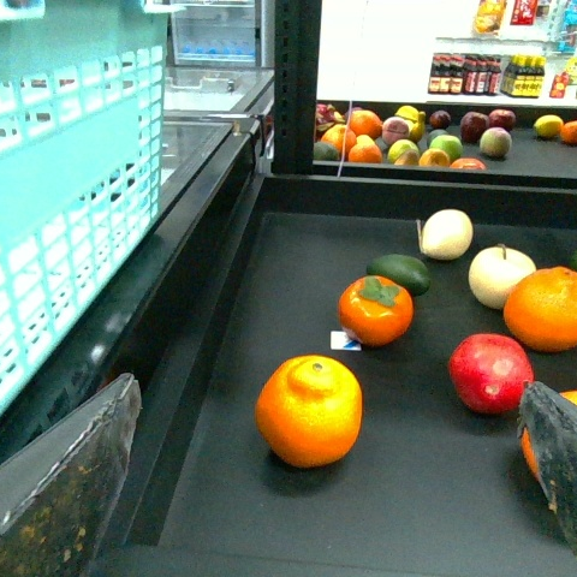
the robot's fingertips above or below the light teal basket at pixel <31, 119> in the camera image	below
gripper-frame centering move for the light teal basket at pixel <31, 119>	left: 14.3 cm / up: 2.4 cm
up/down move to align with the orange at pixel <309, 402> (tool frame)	down: 21.9 cm
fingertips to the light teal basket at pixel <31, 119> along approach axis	18.7 cm
